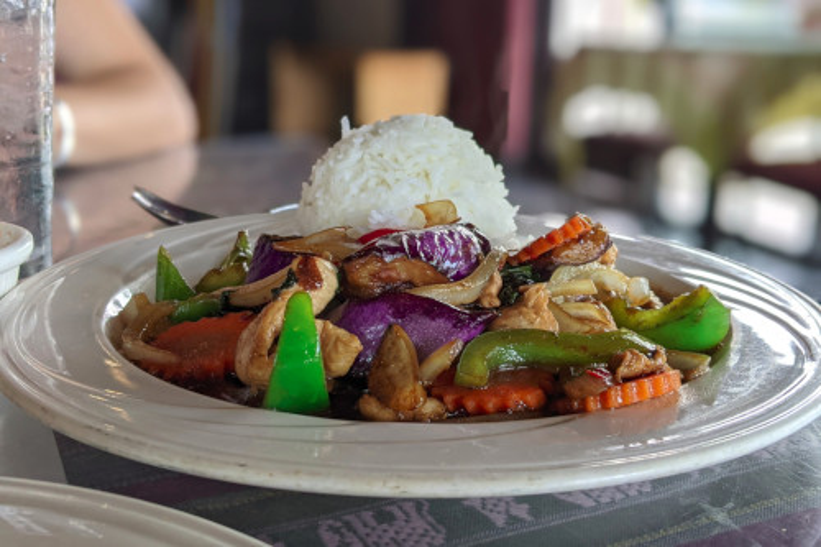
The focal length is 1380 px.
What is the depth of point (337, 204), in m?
0.543
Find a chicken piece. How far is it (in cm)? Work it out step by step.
Location: (273, 319)
Endpoints: (238, 376), (325, 260)
Apparent size = √((325 − 238)² + (376 − 260)²) = 145 px
Real size ≈ 4.4 cm
Distance from the camera = focal length × real size / apparent size = 1380 × 4.4 / 145 = 41.9 cm
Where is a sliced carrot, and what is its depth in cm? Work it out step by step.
Location: (623, 395)
Endpoints: (555, 411), (680, 380)
Apparent size = √((680 − 555)² + (411 − 380)²) = 129 px
Real size ≈ 3.8 cm
Distance from the camera = focal length × real size / apparent size = 1380 × 3.8 / 129 = 40.7 cm
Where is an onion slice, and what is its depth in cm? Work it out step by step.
Location: (465, 284)
Endpoints: (406, 291), (506, 258)
Apparent size = √((506 − 406)² + (291 − 258)²) = 105 px
Real size ≈ 3.5 cm
Distance from the camera = focal length × real size / apparent size = 1380 × 3.5 / 105 = 46.0 cm
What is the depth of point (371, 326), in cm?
44.2
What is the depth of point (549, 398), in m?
0.428
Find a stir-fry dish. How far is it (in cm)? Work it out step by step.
Location: (422, 324)
Endpoints: (122, 319), (728, 329)
Apparent size = √((728 − 122)² + (329 − 319)²) = 606 px
Real size ≈ 19.5 cm
Distance from the camera = focal length × real size / apparent size = 1380 × 19.5 / 606 = 44.4 cm
